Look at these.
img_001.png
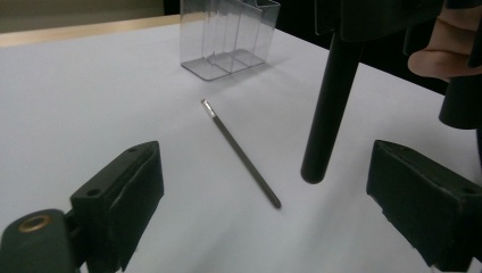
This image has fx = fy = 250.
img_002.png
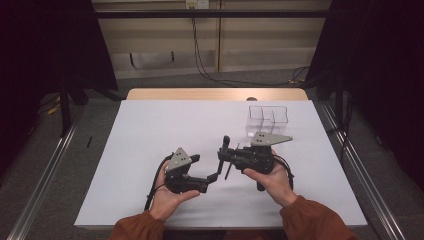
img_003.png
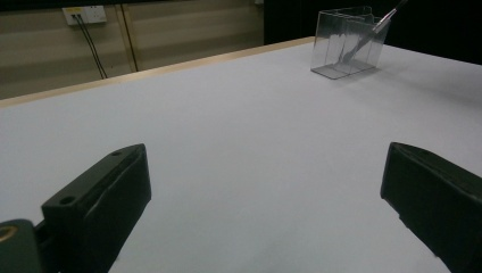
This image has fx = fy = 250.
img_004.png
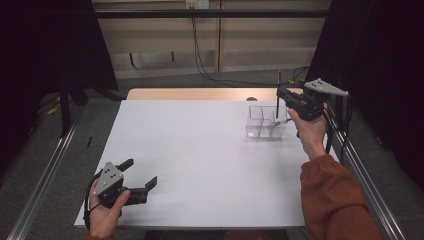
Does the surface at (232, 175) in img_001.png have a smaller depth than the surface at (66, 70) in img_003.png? Yes.
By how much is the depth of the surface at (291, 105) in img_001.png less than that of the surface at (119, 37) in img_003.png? 1031 millimeters.
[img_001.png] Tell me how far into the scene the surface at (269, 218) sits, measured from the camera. Roughly 179 millimeters.
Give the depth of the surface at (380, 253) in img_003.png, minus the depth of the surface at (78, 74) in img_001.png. -97 millimeters.
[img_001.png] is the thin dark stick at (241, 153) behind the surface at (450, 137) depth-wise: No.
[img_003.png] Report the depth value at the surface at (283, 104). Roughly 353 millimeters.
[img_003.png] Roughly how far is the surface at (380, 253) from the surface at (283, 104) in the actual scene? Roughly 224 millimeters.
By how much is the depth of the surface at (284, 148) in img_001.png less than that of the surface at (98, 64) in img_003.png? 1075 millimeters.
